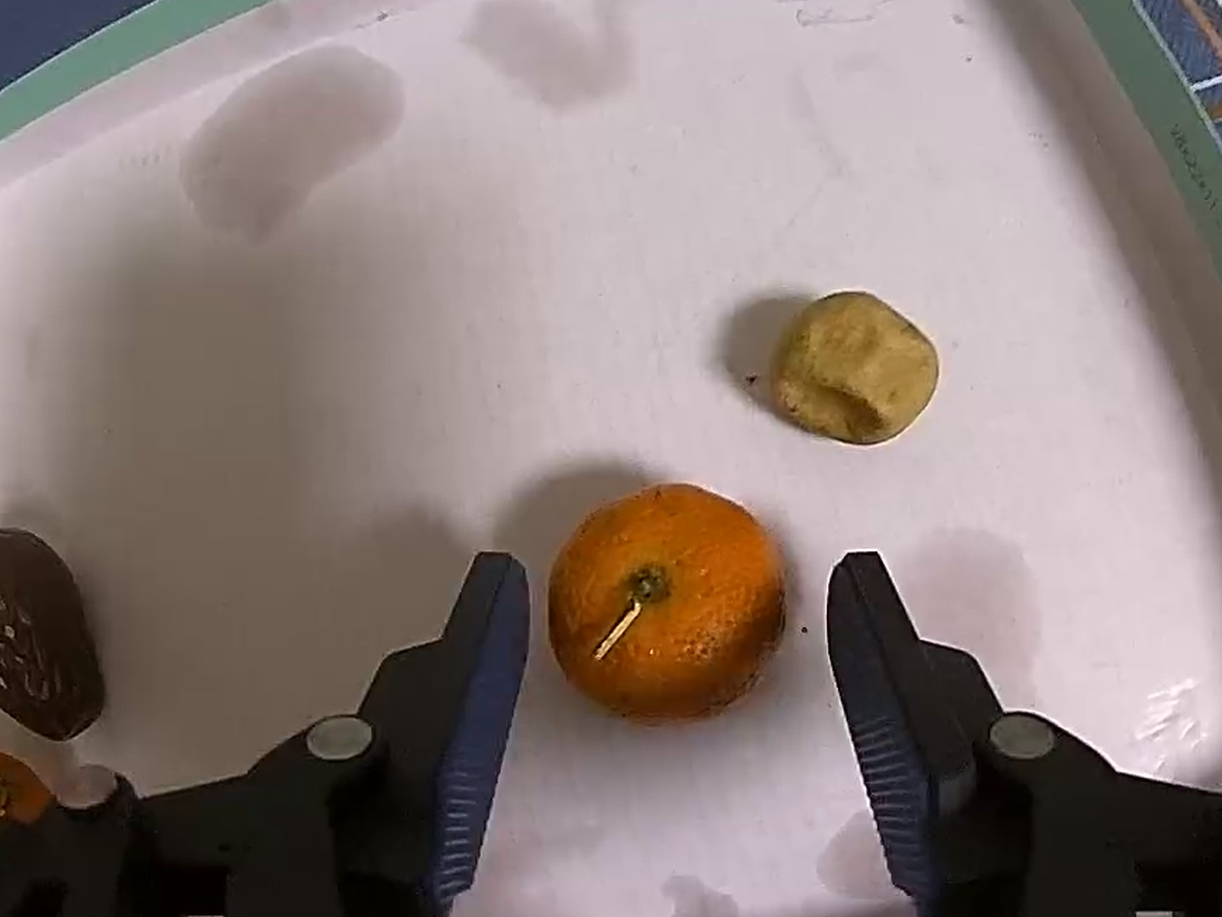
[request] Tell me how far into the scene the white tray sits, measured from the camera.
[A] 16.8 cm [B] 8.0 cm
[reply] [A]
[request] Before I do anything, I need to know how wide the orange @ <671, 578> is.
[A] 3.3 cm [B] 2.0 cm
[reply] [A]
